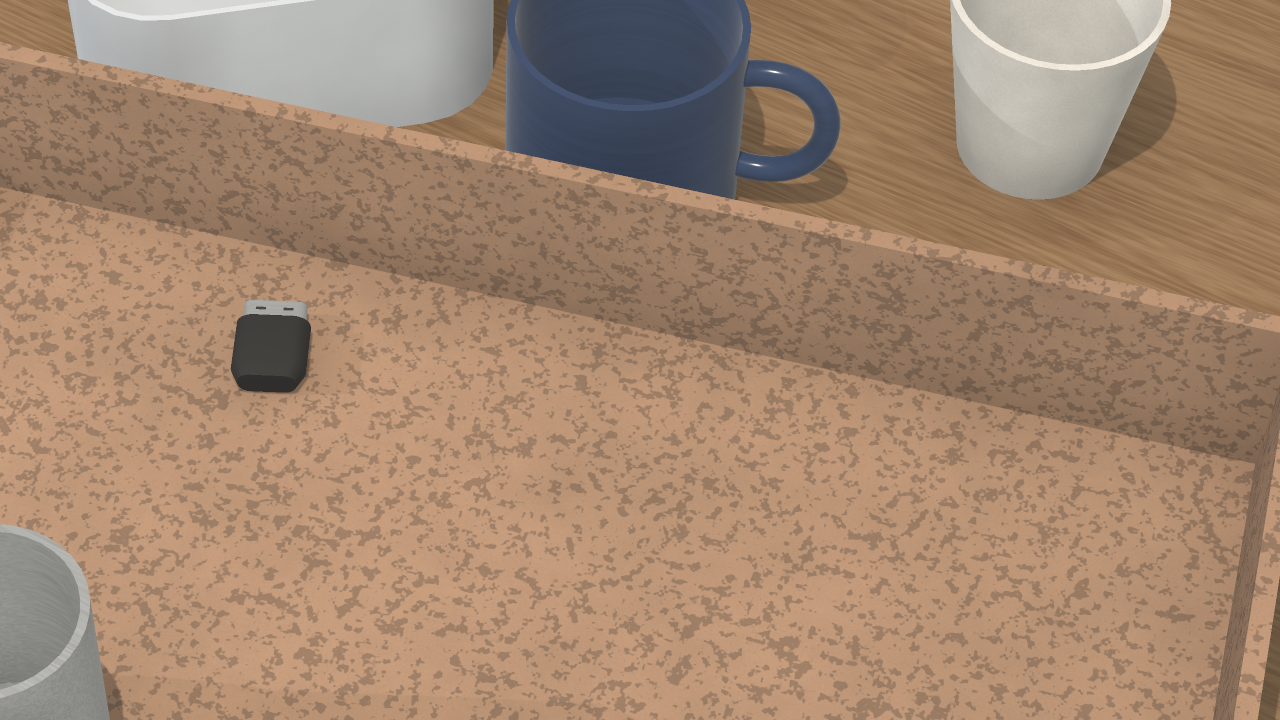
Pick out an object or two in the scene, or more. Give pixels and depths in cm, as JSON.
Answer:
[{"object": "mug", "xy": [647, 72], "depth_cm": 123.3}]

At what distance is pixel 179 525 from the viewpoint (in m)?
1.107

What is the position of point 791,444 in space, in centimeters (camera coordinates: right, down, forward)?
(5.4, 3.0, 114.1)

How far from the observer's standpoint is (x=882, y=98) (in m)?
1.257

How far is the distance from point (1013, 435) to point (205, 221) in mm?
311

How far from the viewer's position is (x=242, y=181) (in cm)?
116.6

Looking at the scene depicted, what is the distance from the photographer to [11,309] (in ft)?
3.827

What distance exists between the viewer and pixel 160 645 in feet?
3.527

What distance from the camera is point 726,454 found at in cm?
113.7

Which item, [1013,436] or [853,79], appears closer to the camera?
[1013,436]

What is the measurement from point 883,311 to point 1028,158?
11.1 cm

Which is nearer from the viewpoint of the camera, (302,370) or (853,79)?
(302,370)

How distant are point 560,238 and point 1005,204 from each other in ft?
0.614

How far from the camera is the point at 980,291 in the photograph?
1.111 m

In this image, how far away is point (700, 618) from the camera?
1091 millimetres

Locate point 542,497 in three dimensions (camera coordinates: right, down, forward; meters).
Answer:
(-0.034, 0.049, 1.121)

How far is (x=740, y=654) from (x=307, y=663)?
147 millimetres

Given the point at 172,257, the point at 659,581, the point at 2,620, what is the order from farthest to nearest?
the point at 172,257, the point at 659,581, the point at 2,620
